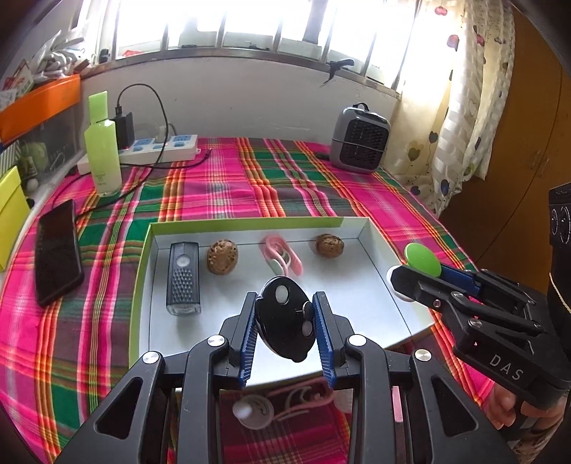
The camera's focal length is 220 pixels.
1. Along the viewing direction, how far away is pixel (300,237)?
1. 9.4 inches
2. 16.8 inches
1. 9.4 inches
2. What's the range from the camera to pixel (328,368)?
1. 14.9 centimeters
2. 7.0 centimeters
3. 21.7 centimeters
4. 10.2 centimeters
2. 7.0 centimeters
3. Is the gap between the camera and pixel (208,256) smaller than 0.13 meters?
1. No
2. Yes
1. No
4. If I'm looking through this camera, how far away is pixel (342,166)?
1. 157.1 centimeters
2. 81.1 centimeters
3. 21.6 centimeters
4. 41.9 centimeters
4. 41.9 centimeters
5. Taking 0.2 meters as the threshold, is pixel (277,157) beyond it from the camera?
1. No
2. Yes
2. Yes
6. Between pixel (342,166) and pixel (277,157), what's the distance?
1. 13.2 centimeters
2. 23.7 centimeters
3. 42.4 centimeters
1. 13.2 centimeters
